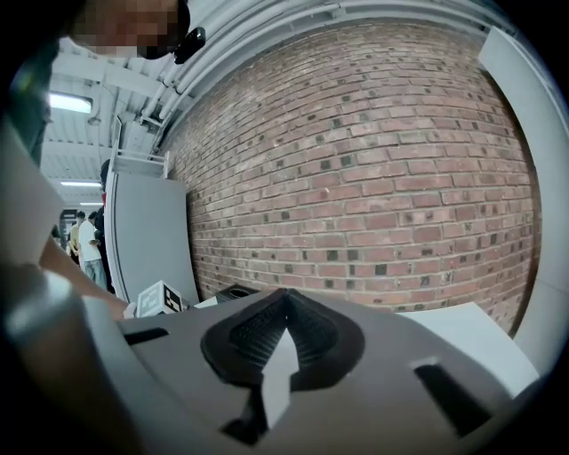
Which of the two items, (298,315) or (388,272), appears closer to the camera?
(298,315)

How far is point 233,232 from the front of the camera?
2.393ft

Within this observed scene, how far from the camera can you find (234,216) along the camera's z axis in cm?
72.0

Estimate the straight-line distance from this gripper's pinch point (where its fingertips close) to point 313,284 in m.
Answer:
0.49

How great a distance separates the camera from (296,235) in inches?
21.91

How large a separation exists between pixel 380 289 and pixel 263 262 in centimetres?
51.8

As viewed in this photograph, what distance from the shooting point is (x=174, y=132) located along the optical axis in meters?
1.25

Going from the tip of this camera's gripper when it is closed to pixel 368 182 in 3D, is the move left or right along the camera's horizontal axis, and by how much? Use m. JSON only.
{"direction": "right", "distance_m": 0.302}

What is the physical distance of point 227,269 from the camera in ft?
2.54

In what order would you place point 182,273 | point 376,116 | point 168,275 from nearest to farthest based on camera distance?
point 376,116 → point 168,275 → point 182,273

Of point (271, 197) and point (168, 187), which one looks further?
point (168, 187)

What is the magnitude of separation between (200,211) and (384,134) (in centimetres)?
114.5

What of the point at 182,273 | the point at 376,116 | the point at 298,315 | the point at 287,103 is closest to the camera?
the point at 298,315

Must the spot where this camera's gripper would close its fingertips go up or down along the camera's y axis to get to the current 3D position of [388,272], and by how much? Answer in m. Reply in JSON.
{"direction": "down", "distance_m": 0.121}

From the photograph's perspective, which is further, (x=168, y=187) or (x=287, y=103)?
(x=168, y=187)

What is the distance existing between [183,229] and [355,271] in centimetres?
109.0

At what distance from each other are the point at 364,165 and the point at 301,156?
0.822ft

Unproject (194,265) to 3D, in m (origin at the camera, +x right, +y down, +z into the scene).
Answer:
(-0.778, 0.350, 0.987)

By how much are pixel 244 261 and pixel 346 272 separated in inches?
20.02

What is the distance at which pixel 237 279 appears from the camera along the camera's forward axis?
73.6 centimetres

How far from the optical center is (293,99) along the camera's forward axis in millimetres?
522

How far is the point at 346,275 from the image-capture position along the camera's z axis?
0.47m

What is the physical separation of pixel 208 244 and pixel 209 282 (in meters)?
0.30

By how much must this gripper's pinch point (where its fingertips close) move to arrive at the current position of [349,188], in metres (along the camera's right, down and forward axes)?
(0.240, -0.182, 0.346)

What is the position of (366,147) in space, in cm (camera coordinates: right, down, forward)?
(29.9, -28.5, 41.1)

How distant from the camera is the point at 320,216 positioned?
508 millimetres

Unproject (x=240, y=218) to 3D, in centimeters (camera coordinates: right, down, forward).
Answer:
(-24.3, -3.2, 69.8)
